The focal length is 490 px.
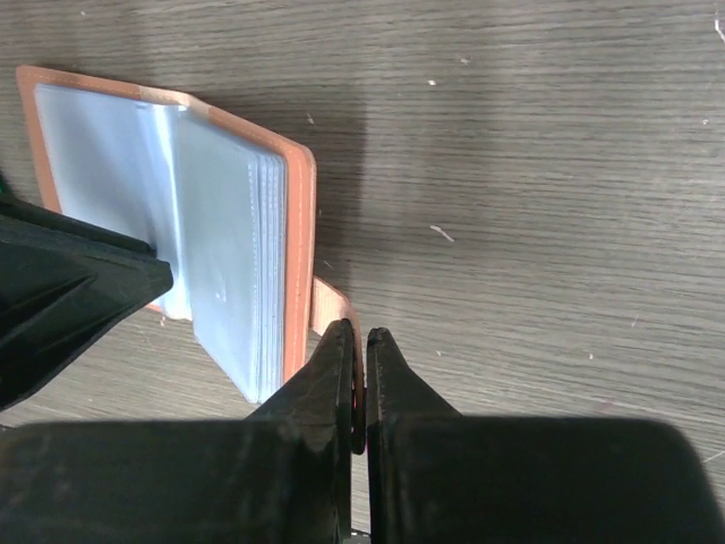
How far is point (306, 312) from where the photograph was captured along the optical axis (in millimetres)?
158

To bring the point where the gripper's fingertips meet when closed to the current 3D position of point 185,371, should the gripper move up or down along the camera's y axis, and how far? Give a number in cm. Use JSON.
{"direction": "down", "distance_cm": 3.2}

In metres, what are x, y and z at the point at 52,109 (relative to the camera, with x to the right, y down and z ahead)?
(-0.127, -0.067, 0.203)

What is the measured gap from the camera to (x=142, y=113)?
7.40 inches

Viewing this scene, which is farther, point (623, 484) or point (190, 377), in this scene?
point (190, 377)

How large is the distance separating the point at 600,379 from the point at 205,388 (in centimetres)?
18.7

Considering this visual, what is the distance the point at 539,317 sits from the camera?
0.576ft

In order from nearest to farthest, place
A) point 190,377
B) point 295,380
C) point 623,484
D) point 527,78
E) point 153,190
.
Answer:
point 623,484 < point 295,380 < point 527,78 < point 153,190 < point 190,377

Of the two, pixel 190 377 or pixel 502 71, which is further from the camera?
pixel 190 377

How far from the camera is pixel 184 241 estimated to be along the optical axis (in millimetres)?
200

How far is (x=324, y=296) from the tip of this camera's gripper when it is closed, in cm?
1.9

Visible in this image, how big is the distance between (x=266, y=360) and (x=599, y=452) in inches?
5.81

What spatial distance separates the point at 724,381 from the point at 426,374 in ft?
0.345

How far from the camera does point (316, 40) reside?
0.162 metres

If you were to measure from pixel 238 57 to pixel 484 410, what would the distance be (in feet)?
0.543

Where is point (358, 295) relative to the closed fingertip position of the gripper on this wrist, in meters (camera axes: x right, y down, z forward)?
(-0.002, -0.011, 0.049)

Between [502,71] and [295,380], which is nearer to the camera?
[295,380]

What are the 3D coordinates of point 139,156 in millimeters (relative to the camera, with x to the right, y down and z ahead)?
(-88, -45, 195)

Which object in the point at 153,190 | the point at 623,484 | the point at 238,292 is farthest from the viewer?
the point at 153,190

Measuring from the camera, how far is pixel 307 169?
0.452 ft

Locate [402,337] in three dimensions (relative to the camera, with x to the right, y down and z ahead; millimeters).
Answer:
(16, 27, 200)

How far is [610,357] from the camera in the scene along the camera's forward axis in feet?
0.567

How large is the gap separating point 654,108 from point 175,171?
0.544 feet

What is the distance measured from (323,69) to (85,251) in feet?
0.340

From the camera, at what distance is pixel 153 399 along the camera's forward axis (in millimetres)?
275

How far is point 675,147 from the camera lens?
0.457 feet

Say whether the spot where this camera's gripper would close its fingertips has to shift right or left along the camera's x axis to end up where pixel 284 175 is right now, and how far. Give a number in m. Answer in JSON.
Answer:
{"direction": "left", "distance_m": 0.022}
